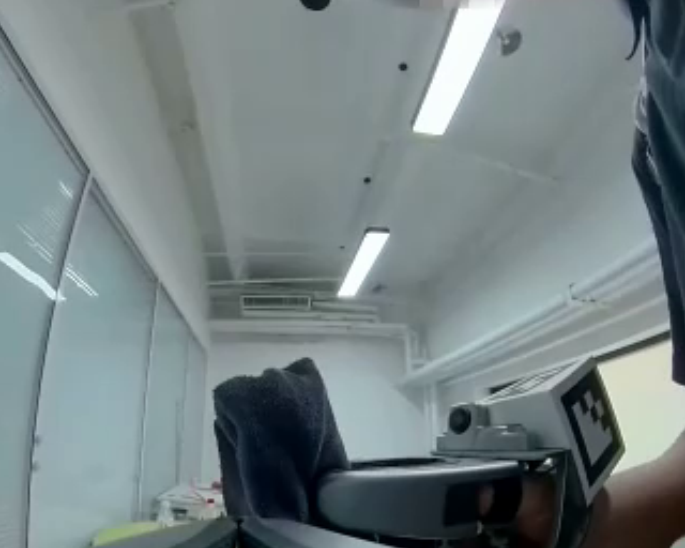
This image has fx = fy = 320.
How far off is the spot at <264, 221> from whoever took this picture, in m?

around 3.147m

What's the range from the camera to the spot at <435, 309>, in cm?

around 415.2cm

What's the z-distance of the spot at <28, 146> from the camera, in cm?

around 77.6cm

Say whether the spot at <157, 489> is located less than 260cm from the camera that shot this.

yes

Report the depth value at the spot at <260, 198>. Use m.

around 2.902m

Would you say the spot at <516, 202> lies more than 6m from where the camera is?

no

